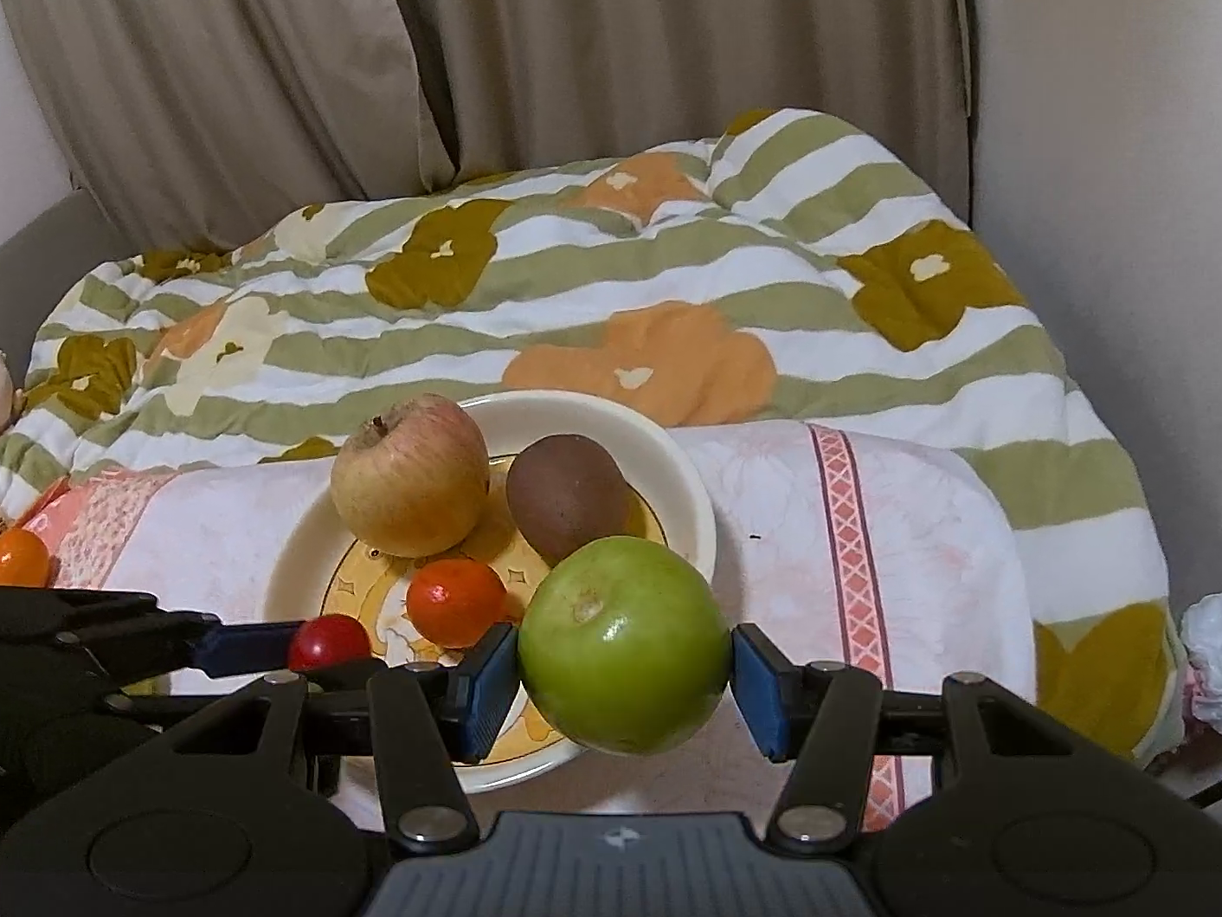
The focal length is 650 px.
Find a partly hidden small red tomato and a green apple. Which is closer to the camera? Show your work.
Partly hidden small red tomato: at (329, 640), depth ≈ 20.5 cm
Green apple: at (621, 636), depth ≈ 12.3 cm
Compare the depths: 12.3 < 20.5
Closer to the camera: green apple
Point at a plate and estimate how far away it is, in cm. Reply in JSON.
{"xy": [324, 573], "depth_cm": 29.1}
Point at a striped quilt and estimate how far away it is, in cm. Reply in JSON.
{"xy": [771, 268], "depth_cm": 69.9}
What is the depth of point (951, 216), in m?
0.750
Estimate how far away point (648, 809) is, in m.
0.204
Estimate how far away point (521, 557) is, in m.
0.285
